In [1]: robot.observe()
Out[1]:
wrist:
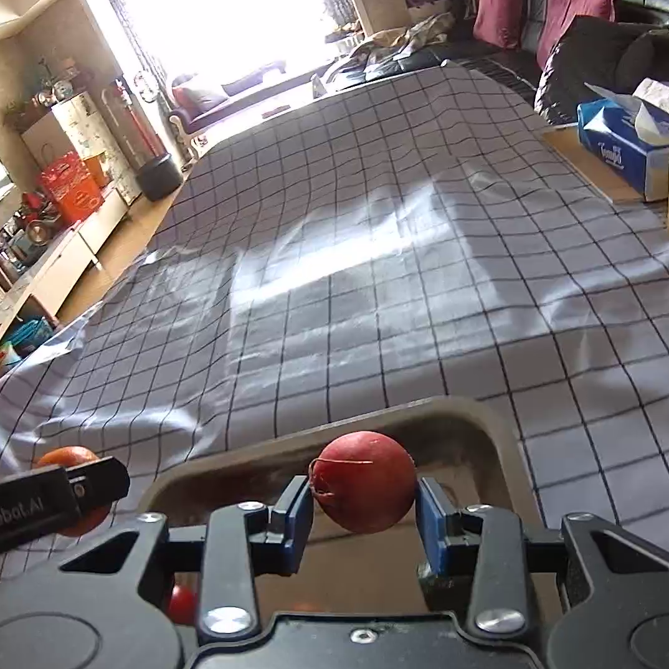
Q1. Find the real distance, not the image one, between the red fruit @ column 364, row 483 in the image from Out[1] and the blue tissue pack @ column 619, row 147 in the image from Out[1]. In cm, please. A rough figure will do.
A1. Looks like 45 cm.

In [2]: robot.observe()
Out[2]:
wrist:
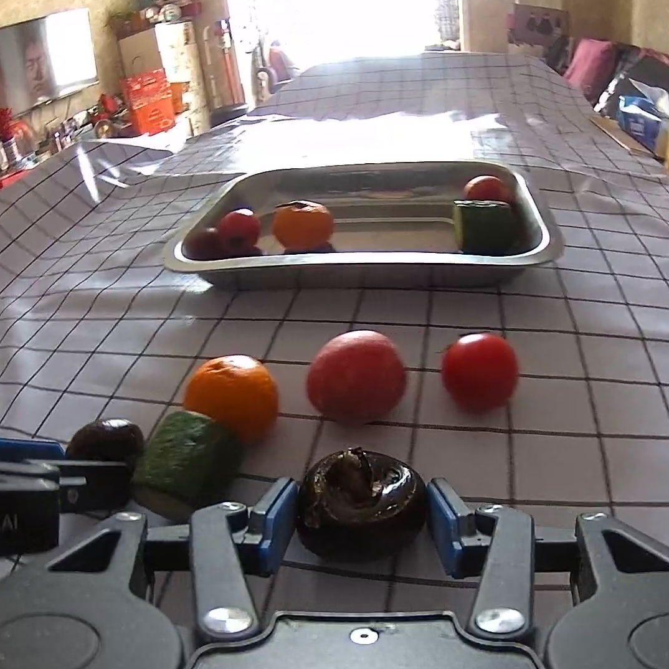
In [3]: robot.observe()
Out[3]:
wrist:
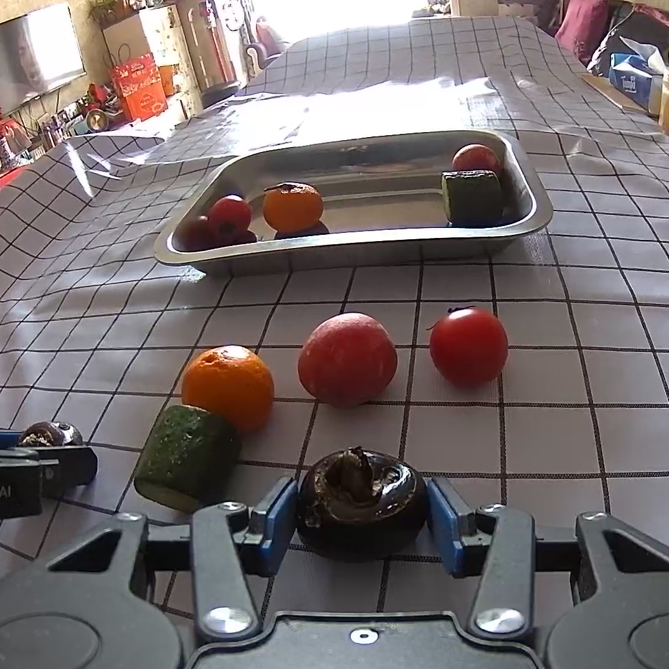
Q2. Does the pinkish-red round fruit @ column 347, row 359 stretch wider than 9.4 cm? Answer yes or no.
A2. No

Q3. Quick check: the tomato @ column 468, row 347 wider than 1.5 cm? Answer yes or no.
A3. Yes

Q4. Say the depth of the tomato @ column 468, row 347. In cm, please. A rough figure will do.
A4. It's roughly 19 cm from the lens.

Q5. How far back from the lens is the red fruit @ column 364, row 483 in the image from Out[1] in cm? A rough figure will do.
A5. Somewhere near 13 cm.

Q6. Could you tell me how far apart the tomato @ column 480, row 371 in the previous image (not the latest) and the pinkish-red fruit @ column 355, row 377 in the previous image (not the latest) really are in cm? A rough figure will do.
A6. I get 5 cm.

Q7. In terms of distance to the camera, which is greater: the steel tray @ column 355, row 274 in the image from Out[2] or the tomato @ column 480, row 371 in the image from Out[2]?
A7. The steel tray is further.

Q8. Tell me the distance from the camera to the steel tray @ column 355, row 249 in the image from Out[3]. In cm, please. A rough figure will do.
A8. About 26 cm from the camera.

